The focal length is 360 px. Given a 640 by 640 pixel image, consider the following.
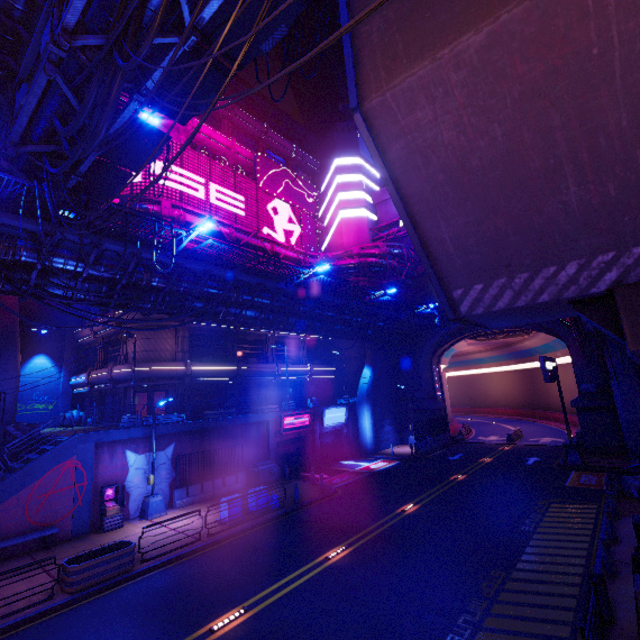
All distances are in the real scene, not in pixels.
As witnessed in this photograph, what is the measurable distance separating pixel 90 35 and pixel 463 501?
77.4 ft

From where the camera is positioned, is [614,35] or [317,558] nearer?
[614,35]

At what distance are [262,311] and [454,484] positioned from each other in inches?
632

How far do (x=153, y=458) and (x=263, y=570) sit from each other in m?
9.93

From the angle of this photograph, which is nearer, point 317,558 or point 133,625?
point 133,625

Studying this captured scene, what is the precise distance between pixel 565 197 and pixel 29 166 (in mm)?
15748

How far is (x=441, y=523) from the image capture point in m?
16.6

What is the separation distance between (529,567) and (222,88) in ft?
52.5

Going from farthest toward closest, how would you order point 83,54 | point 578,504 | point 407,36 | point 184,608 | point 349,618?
point 578,504, point 184,608, point 349,618, point 83,54, point 407,36

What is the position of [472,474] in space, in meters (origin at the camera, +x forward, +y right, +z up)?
(25.22, 10.33, -10.52)

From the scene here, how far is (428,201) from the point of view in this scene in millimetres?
6981

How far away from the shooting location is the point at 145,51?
6318mm

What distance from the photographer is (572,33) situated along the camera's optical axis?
4863 mm

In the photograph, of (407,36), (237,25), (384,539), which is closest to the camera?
(407,36)

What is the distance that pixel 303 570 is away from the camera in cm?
1288

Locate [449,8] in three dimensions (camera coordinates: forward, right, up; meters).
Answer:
(5.50, 1.98, 4.78)

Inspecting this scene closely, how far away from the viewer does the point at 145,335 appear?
28251 millimetres

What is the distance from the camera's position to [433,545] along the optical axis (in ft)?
47.5

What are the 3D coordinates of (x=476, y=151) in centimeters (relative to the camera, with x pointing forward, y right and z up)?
(614, 264, 286)

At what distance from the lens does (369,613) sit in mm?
10285

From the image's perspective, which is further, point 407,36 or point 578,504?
point 578,504

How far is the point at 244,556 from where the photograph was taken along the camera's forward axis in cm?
1426

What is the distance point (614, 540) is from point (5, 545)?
23344mm
